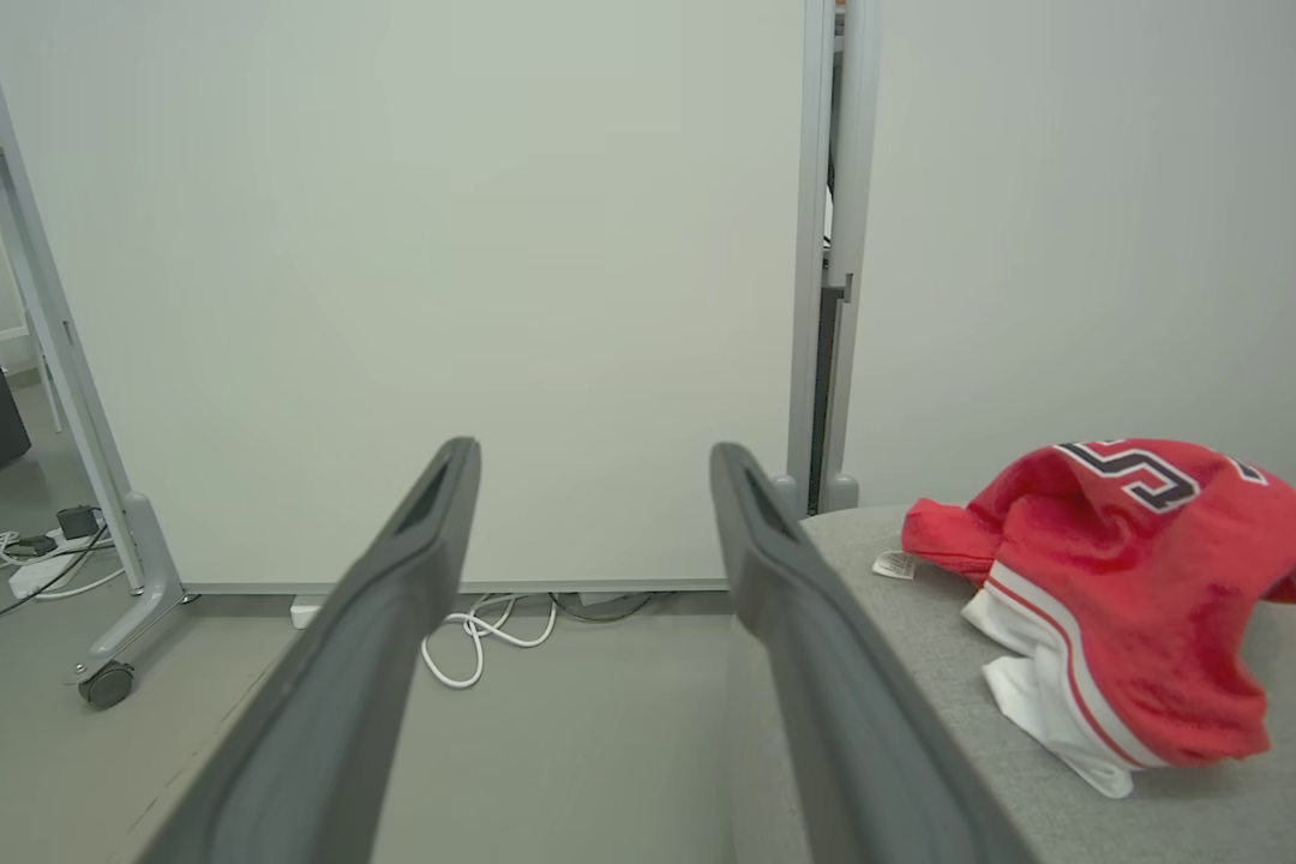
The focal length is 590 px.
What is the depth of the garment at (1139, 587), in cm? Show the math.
Real span ≈ 15.2 cm
Endpoints: (1077, 443), (1215, 761)
Span in pixels = √((1215 - 1077)² + (761 - 443)²) = 347 px
Distance = focal length × real span / span in pixels = 590 × 15.2 / 347 = 25.8 cm
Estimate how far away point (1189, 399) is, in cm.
70.1
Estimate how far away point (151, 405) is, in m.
0.829
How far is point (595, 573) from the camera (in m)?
0.873
